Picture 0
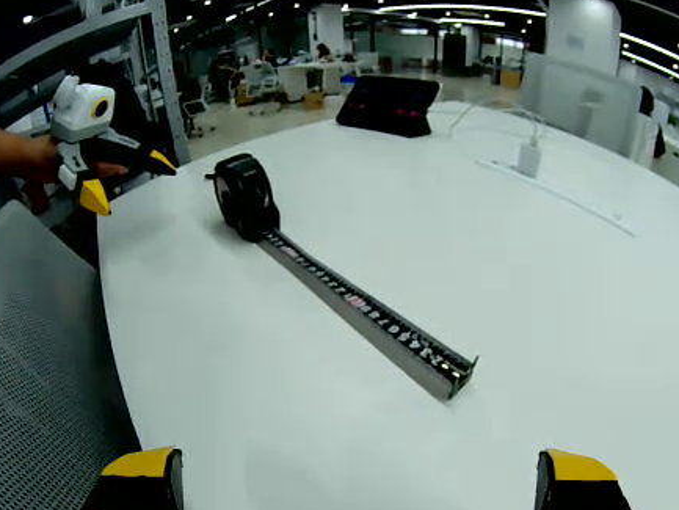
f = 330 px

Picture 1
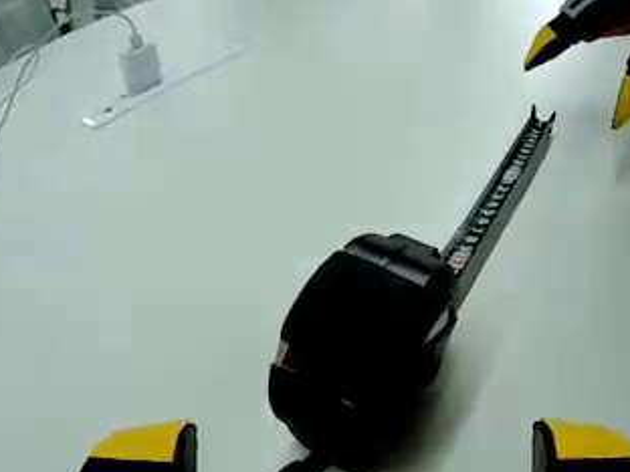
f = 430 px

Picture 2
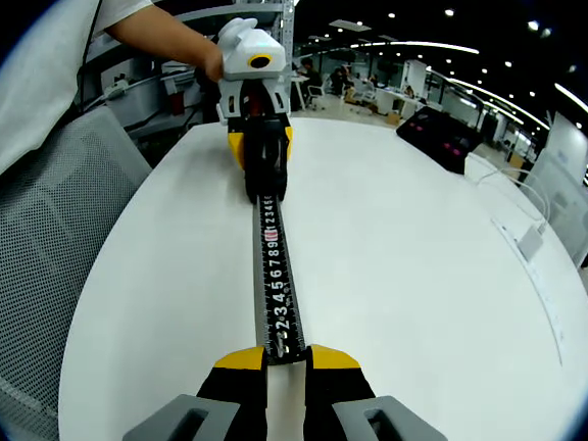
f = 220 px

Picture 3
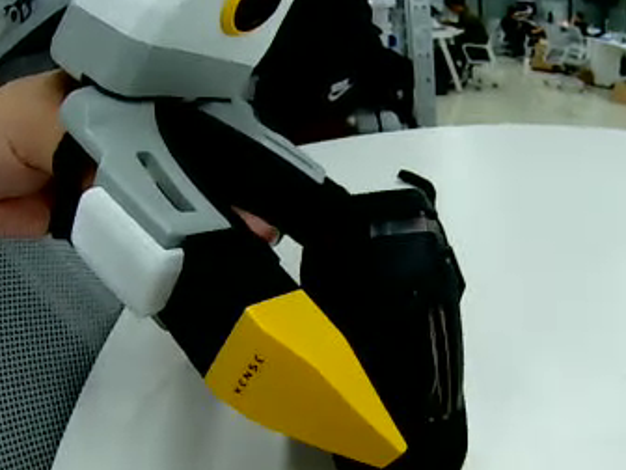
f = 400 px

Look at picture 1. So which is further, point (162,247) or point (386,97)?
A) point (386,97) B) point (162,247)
A
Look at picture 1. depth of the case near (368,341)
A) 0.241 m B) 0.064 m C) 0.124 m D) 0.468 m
C
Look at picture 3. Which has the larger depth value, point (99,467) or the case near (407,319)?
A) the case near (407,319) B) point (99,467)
B
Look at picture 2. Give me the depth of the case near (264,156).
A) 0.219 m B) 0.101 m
A
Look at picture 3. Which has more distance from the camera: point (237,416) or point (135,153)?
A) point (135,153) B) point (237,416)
B
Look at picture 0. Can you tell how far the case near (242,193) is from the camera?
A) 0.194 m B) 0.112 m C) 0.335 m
C
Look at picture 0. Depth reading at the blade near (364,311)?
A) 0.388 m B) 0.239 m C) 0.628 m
B
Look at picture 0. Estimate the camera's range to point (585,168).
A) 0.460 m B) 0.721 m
A
